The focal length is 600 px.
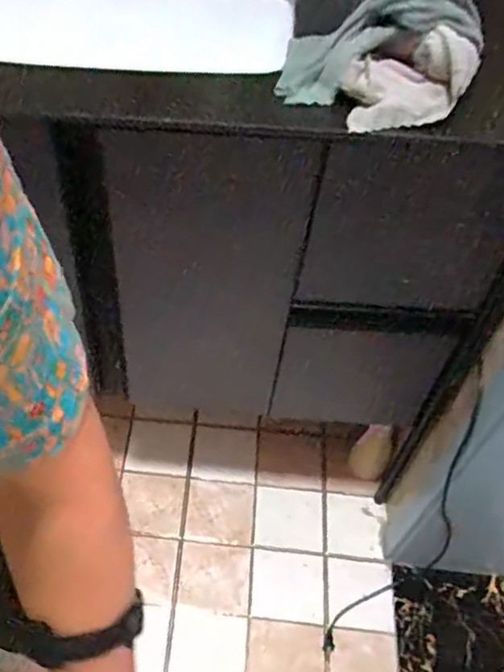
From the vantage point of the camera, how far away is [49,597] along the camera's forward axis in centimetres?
30.6

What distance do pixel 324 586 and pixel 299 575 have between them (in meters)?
0.052

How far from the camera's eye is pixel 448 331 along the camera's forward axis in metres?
1.077

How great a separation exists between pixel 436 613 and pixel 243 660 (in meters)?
0.392

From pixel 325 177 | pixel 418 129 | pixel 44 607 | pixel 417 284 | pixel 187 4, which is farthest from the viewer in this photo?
pixel 187 4

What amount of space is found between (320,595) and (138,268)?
0.717 m

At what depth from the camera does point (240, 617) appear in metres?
1.101

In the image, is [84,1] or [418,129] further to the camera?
[84,1]

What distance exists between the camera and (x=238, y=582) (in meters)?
1.153

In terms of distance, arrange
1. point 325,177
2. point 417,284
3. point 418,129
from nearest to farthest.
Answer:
point 418,129
point 325,177
point 417,284

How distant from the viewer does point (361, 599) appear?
1.156 meters

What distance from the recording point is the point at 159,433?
4.472 ft

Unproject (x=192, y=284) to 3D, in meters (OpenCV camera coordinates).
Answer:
(-0.108, -0.080, 1.075)

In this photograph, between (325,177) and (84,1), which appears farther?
(84,1)

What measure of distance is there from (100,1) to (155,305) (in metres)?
0.500

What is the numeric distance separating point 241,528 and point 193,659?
0.292m

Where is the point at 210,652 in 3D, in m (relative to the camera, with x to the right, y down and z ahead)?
(-0.074, 0.598, 1.047)

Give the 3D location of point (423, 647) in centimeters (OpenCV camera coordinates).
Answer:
(32.7, 59.3, 110.6)

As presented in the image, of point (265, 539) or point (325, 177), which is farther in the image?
point (265, 539)

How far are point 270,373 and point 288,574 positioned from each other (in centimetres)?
41.0

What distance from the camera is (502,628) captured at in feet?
3.783

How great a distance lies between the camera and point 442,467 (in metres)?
1.218

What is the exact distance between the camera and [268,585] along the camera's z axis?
1.158 m
